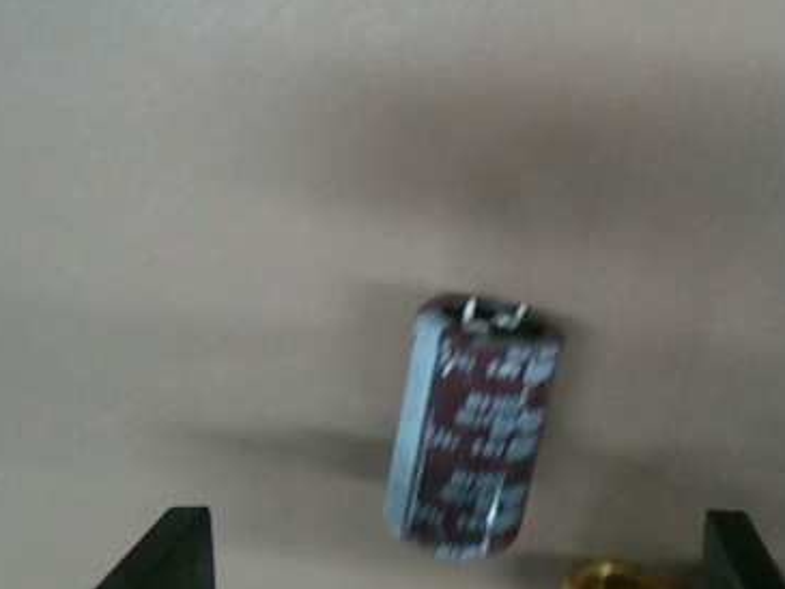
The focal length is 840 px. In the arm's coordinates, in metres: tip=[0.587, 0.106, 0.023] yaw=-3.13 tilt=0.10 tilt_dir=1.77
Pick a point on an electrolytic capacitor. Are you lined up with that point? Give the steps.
Electrolytic capacitor: at (476, 424)
Going straight down, the gripper lands at: (458, 552)
Error right in the image: about 0.004 m
Error up in the image: about 0.027 m
Image right, in the arm's axes = (cos(yaw), sin(yaw)) = (cos(-3.13), sin(-3.13)) = (-1.000, -0.012)
Image up, in the arm's axes = (-sin(yaw), cos(yaw)) = (0.012, -1.000)
Move = error right * image right + error up * image up = 0.004 * (-1.000, -0.012) + 0.027 * (0.012, -1.000) = (-0.004, -0.027) m
Target = tip + move = (0.587, 0.106) + (-0.004, -0.027) = (0.583, 0.079) m
Length of the move = sqrt((-0.004)^2 + (-0.027)^2) = 0.027 m
Lined up (within 0.02 m)? 0.027 >= 0.02, so no
